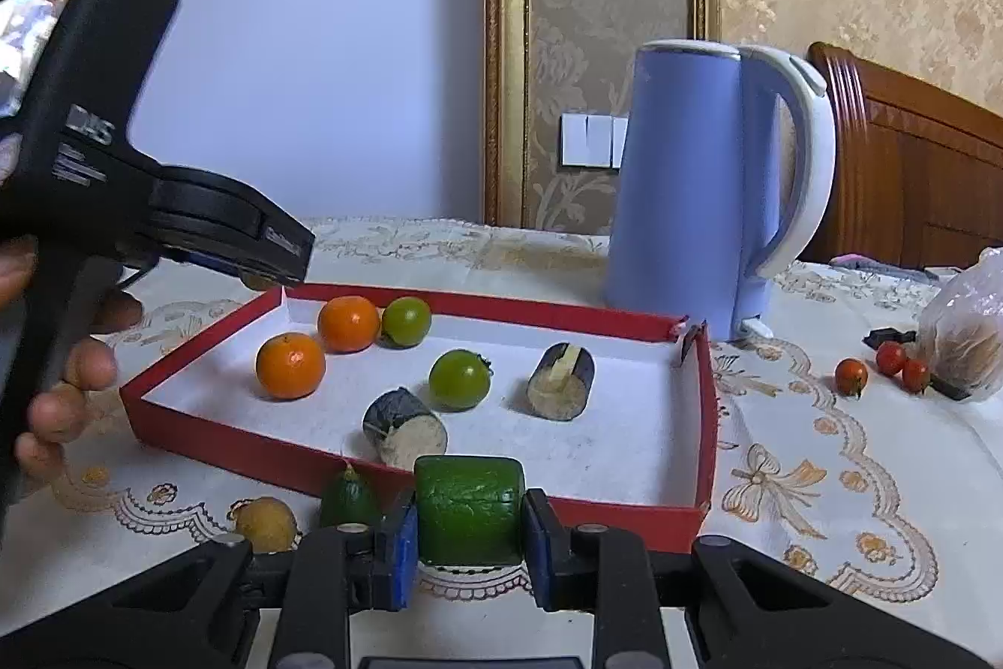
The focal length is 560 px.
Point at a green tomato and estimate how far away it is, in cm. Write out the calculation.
Location: (459, 378)
Edges: (427, 380), (490, 380)
Size in the image = 490 − 427 = 63 px
Actual size ≈ 3.6 cm
Depth = focal length × actual size ÷ size in the image = 560 × 3.6 ÷ 63 = 32.0 cm
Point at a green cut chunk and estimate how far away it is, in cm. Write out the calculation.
Location: (470, 510)
Edges: (469, 456), (469, 569)
Size in the image = 569 − 456 = 113 px
Actual size ≈ 2.8 cm
Depth = focal length × actual size ÷ size in the image = 560 × 2.8 ÷ 113 = 13.9 cm
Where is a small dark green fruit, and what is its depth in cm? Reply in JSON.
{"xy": [348, 502], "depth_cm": 21.9}
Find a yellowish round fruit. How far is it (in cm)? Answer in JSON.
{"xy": [265, 525], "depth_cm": 21.8}
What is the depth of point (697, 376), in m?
0.318
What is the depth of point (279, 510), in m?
0.225
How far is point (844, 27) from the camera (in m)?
0.792
